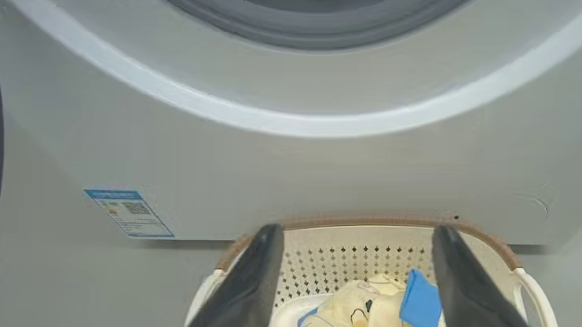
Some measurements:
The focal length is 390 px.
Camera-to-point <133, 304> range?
52.6 centimeters
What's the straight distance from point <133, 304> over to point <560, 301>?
53.8 centimeters
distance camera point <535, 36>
25.7 centimeters
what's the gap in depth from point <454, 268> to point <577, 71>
16.8 centimeters
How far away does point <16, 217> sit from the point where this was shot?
66.5 centimeters
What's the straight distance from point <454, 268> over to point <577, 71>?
25.6 centimeters
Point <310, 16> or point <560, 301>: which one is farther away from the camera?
point <560, 301>
